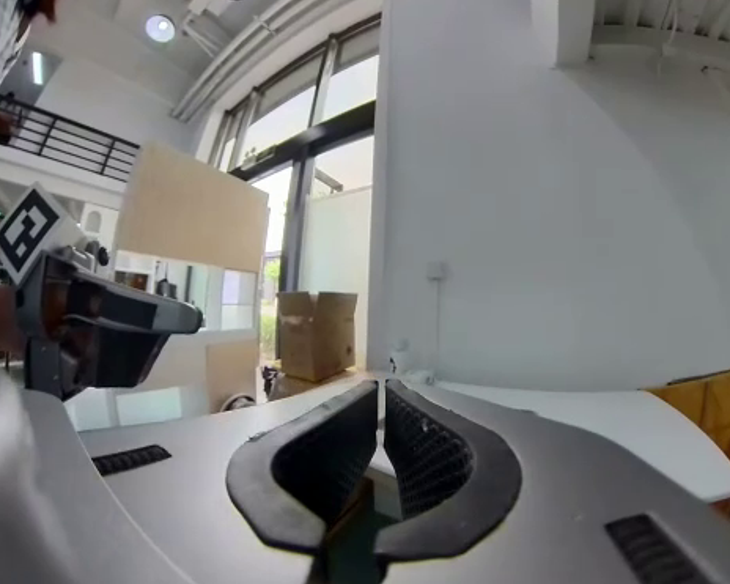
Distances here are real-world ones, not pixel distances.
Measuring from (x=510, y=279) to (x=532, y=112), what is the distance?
0.842 metres

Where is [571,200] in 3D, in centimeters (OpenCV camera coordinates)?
(86.9, -36.6, 74.8)

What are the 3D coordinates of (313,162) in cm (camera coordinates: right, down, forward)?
(-49.0, -119.0, 200.0)

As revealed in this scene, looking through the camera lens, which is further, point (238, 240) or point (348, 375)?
point (238, 240)

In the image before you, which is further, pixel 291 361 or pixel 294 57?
pixel 294 57

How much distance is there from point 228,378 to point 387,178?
1662 millimetres

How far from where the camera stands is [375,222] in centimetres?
124.8

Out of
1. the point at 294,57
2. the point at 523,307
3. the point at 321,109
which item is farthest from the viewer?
the point at 294,57

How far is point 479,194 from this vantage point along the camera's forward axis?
3.173 feet

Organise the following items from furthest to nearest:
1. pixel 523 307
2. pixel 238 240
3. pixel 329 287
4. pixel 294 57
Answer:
pixel 294 57 → pixel 329 287 → pixel 238 240 → pixel 523 307

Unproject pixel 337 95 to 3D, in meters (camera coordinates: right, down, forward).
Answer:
(-0.310, -1.990, 1.951)

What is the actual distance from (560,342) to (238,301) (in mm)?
1911

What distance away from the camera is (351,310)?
1328mm

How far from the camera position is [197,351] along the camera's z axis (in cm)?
134.4

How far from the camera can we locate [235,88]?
286.8cm

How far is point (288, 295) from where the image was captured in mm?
1118

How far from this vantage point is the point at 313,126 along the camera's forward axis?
74.67 inches

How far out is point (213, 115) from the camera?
3182 millimetres

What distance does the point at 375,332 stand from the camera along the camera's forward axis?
48.02 inches

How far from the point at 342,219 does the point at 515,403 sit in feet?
5.247

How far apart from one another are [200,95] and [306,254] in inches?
164.01

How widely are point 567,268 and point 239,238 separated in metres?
1.882

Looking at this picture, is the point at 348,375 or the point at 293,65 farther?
the point at 293,65
